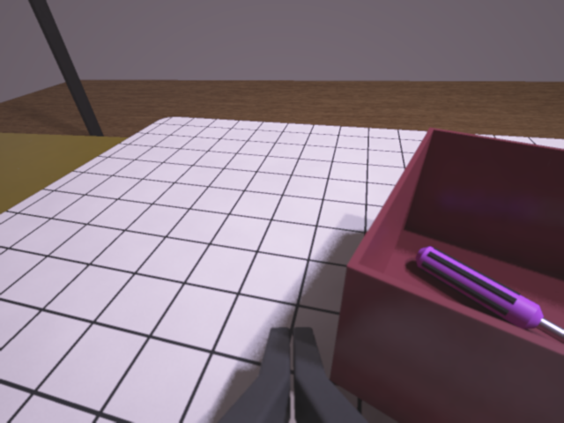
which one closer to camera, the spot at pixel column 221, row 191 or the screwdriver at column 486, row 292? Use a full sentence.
Depth-wise, of the spot at pixel column 221, row 191 and the screwdriver at column 486, row 292, the nearer is the screwdriver at column 486, row 292.
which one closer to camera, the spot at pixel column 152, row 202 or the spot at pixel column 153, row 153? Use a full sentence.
Depth-wise, of the spot at pixel column 152, row 202 and the spot at pixel column 153, row 153, the nearer is the spot at pixel column 152, row 202.
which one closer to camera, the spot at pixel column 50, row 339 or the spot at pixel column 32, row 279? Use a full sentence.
Depth-wise, of the spot at pixel column 50, row 339 and the spot at pixel column 32, row 279, the nearer is the spot at pixel column 50, row 339.
